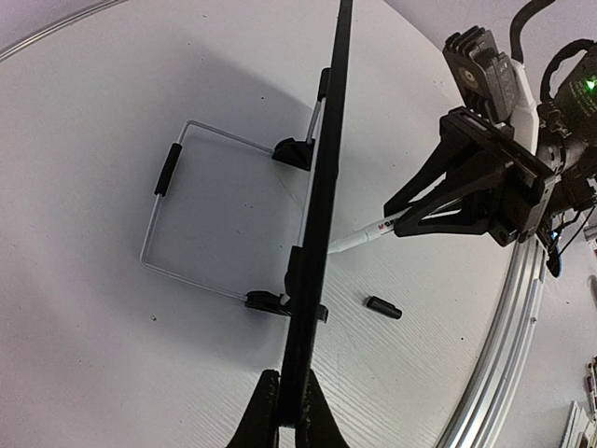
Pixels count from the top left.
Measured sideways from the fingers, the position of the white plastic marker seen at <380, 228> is 5.7cm to the right.
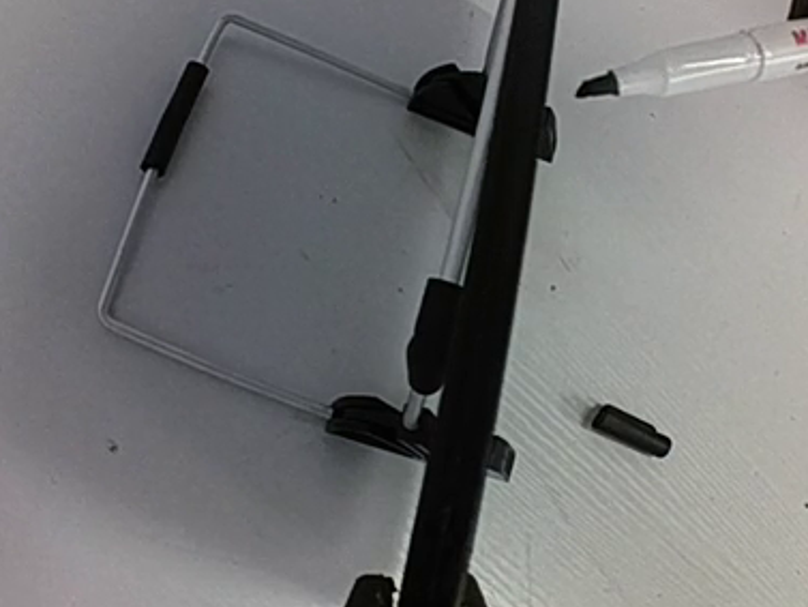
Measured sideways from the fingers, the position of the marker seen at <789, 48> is 6.8cm to the right.
